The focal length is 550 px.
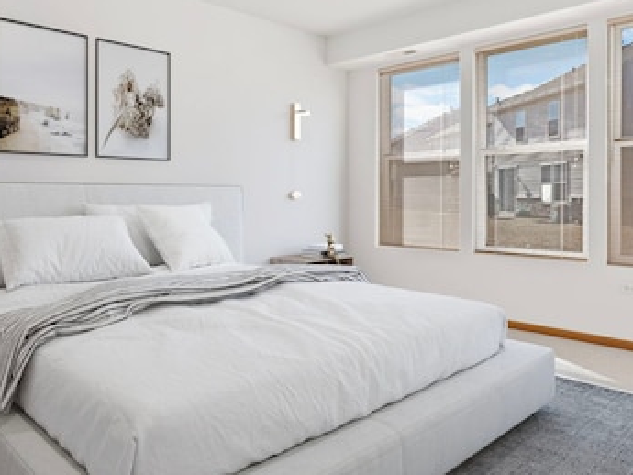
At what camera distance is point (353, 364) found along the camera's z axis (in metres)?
1.96

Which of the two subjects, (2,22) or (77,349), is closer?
(77,349)

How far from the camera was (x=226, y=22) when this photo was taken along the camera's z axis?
446 centimetres

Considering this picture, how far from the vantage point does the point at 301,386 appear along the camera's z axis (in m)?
1.75

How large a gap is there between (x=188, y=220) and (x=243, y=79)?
1.61 m

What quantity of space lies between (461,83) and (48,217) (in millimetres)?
3608

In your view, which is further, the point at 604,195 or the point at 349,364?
the point at 604,195

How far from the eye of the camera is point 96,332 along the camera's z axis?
1.96 m

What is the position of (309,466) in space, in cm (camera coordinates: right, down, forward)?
(-3, 66, 163)

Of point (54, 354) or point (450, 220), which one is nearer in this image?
point (54, 354)

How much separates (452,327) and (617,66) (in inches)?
113

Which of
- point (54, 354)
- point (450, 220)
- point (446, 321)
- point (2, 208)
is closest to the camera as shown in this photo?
point (54, 354)

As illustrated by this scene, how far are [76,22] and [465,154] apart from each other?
335 centimetres

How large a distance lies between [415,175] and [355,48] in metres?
1.35

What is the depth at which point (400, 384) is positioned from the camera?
2.14 meters

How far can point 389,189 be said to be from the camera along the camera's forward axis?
5612 millimetres

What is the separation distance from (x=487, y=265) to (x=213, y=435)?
3845 millimetres

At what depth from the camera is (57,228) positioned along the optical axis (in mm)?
2957

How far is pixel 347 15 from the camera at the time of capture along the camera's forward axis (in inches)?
190

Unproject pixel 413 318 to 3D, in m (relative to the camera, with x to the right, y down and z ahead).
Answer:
(0.40, 0.34, 2.43)

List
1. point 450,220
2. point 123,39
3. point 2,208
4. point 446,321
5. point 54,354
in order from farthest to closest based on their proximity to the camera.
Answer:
point 450,220
point 123,39
point 2,208
point 446,321
point 54,354

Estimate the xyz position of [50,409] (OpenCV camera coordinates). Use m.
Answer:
(-0.83, 0.53, 1.62)

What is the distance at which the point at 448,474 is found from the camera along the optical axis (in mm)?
2347
